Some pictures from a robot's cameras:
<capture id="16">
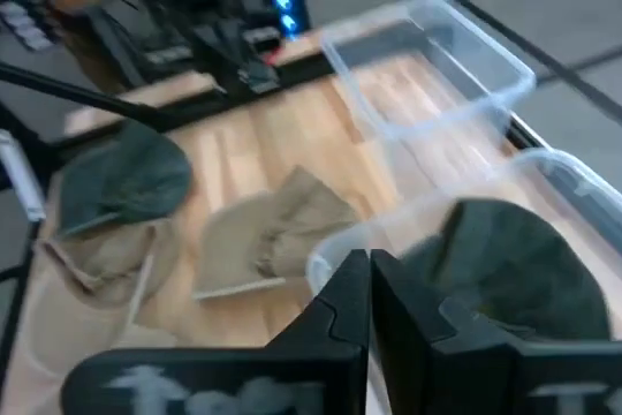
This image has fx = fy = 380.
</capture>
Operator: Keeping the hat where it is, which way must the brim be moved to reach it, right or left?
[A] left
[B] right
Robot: A
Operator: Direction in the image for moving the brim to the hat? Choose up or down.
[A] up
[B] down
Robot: A
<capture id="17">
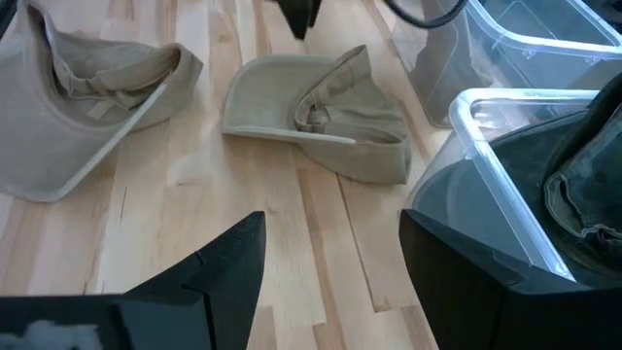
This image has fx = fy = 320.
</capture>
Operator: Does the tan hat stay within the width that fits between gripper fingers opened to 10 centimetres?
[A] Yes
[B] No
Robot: B
